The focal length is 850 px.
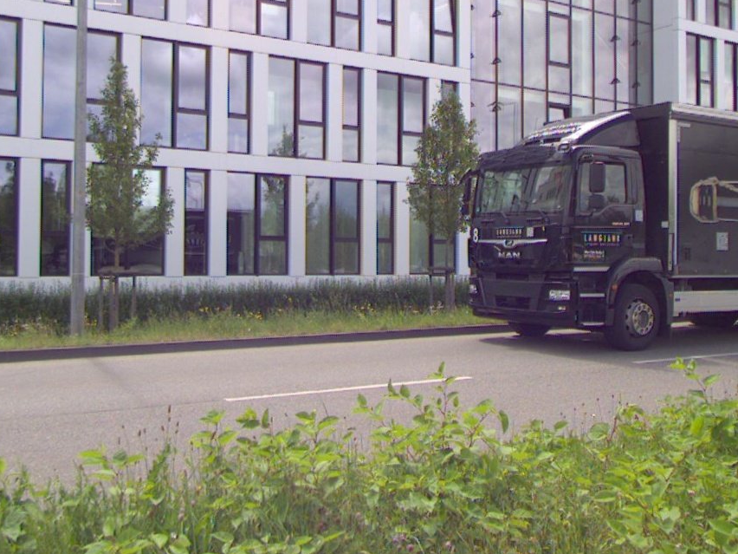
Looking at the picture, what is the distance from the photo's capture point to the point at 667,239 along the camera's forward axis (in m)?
13.1

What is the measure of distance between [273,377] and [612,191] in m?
5.63

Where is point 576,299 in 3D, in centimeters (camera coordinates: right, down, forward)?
(289, 29, 1217)

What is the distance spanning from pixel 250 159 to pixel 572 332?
14184mm

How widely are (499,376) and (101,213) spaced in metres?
11.7

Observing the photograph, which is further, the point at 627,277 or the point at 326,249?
the point at 326,249

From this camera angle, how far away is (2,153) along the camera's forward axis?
21366 millimetres

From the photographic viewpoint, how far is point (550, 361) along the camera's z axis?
10.5 meters

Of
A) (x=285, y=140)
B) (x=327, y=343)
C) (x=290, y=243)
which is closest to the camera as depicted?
(x=327, y=343)

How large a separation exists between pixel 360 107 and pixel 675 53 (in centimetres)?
1670

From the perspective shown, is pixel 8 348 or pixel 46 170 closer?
pixel 8 348

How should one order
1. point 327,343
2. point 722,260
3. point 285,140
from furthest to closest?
point 285,140 > point 722,260 > point 327,343

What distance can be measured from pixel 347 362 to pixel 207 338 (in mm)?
2552

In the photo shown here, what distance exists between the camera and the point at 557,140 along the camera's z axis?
1279 cm

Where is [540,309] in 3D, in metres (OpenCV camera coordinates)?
(2.56, 0.46, 13.04)

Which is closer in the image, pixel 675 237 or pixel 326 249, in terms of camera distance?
pixel 675 237

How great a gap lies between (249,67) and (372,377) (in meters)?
18.0

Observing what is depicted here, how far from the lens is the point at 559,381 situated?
914 centimetres

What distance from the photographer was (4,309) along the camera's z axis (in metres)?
20.8

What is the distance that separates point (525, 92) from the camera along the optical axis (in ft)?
112

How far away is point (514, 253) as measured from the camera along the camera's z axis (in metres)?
13.3

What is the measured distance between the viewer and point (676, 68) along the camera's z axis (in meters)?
37.0

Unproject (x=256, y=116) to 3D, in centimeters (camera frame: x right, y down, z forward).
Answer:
(-340, -467, 2550)
